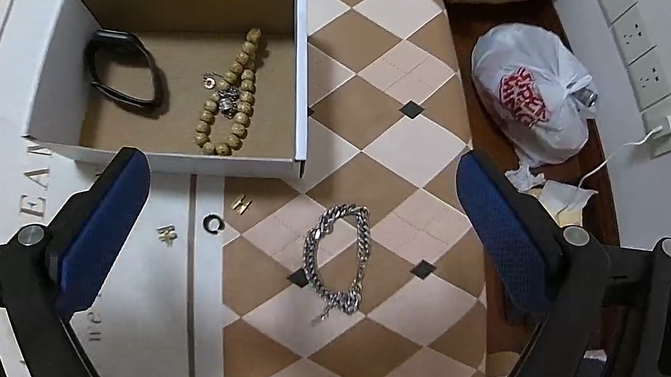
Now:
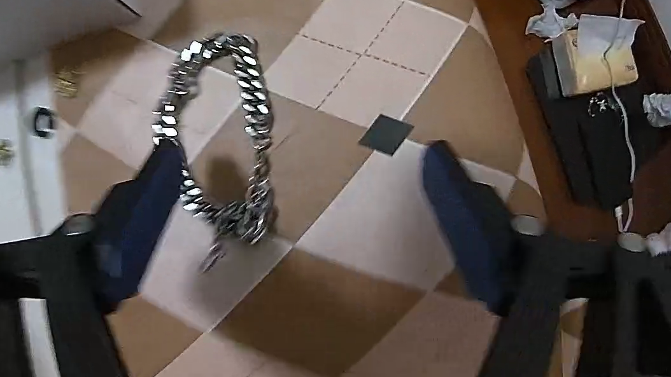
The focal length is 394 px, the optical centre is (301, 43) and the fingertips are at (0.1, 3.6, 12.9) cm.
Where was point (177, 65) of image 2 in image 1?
[325, 216]
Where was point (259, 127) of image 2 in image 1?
[364, 256]
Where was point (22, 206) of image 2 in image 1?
[184, 274]
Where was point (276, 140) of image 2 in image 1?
[369, 263]
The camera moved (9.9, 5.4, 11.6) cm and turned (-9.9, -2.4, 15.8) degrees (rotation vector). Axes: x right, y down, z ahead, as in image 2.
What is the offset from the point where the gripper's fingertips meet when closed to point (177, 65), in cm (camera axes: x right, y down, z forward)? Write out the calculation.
Match in image 1: (325, 216)
Lens distortion: small
With the camera's turn undone = (325, 216) rotated by (9.9, 2.4, -15.8) degrees = (375, 127)
Shift in x = 375 - 177 = 198 px
Pixels from centre = 375 - 301 = 74 px
Depth = (focal length * move right - pixels from centre * move ahead) / shift = (394 * 9.9 - 74 * 11.6) / 198 = (3900.6 - 858.4) / 198 = 3042.2 / 198 = 15.4 cm
Right of the camera ~ -5.0 cm
Down from the camera ~ 0.9 cm
From the fingertips = (right, down, depth) - fingertips = (-5.0, 0.9, 15.4) - (0.1, 3.6, 12.9) = (-5.1, -2.7, 2.5) cm
Is that point where the fingertips would close? no
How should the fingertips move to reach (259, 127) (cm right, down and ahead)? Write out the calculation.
Match in image 1: (364, 256)
Lens distortion: too large to triangulate
Depth ~ 13.9 cm
Right of the camera = (x - centre x) * depth / focal length = (259 - 301) * 13.9 / 394 = -1.5 cm
Down from the camera = (y - centre y) * depth / focal length = (127 - 43) * 13.9 / 394 = 3.0 cm
From the fingertips = (right, down, depth) - fingertips = (-1.5, 3.0, 13.9) - (0.1, 3.6, 12.9) = (-1.6, -0.6, 1.0) cm
Is that point where the fingertips would close? maybe
